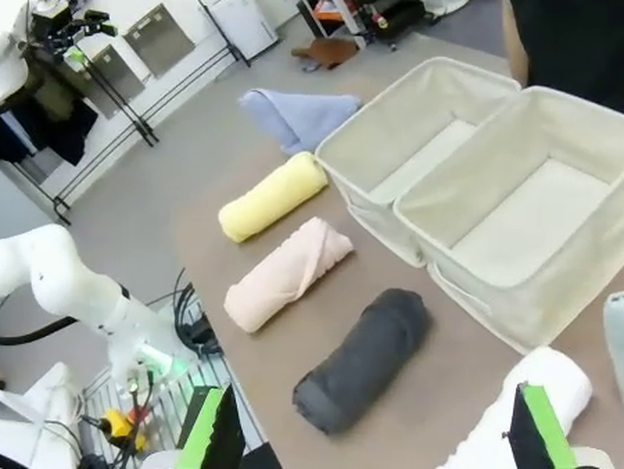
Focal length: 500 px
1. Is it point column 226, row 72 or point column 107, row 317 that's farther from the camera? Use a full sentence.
Between point column 226, row 72 and point column 107, row 317, the greater distance from the camera belongs to point column 226, row 72.
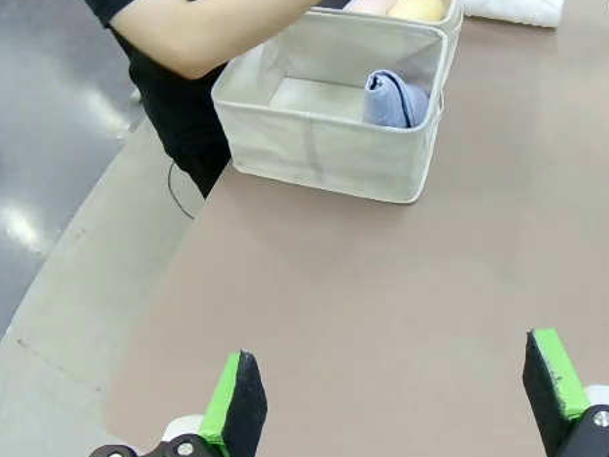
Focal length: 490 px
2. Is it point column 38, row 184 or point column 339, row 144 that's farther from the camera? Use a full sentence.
Between point column 38, row 184 and point column 339, row 144, the greater distance from the camera belongs to point column 38, row 184.
